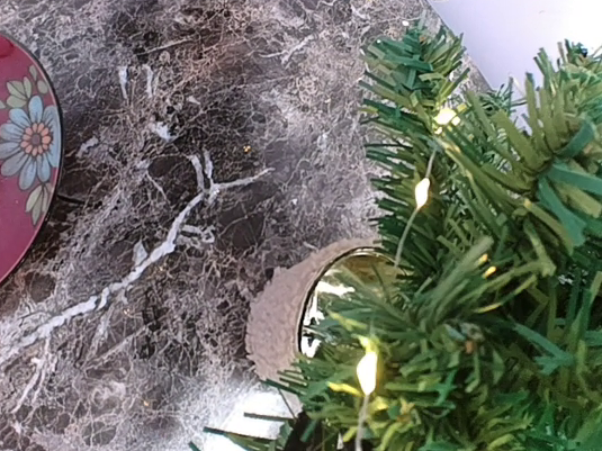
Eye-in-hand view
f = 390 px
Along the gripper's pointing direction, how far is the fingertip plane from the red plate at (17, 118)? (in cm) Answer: roughly 10.0 cm
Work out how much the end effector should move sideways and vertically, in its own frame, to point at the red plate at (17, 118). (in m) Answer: left: 0.166 m, up: 0.072 m
